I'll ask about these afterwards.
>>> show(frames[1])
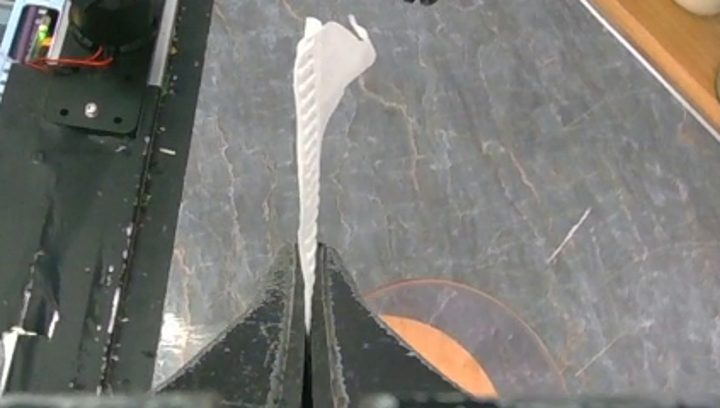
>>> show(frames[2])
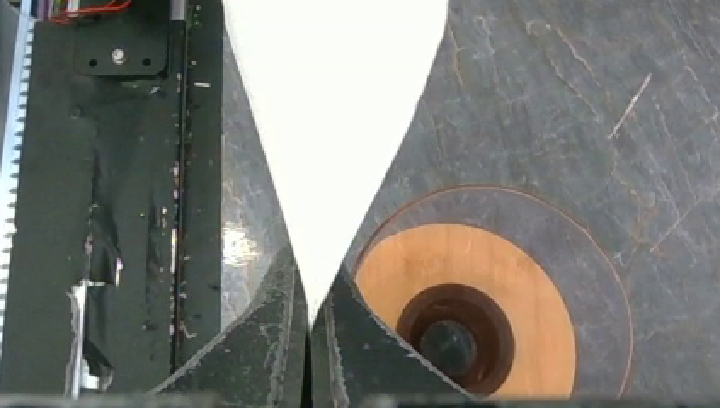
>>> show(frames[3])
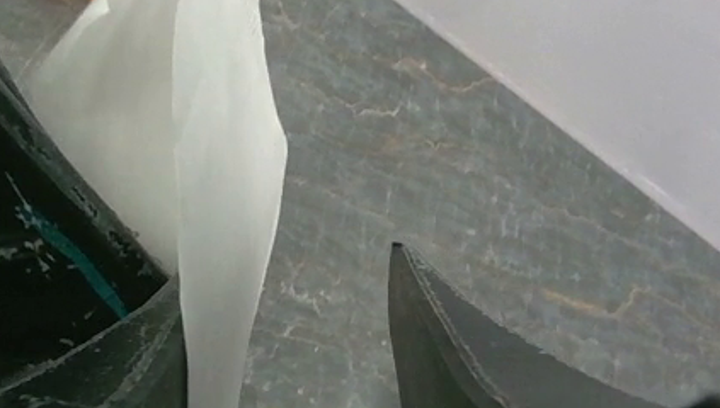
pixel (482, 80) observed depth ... 70.4 centimeters.
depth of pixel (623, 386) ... 64.6 centimeters.
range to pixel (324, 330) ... 54.9 centimeters.
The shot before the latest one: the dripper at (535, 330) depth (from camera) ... 36.9 centimeters.
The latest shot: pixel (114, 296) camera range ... 13.0 centimeters.
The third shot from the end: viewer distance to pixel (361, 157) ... 59.5 centimeters.
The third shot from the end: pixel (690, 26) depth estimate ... 72.8 centimeters.
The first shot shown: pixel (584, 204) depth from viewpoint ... 62.7 centimeters.
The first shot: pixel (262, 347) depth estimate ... 9.3 centimeters.
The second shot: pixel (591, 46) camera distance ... 58.6 centimeters.
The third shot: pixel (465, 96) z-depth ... 68.9 centimeters.
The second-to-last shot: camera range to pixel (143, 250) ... 50.7 centimeters.
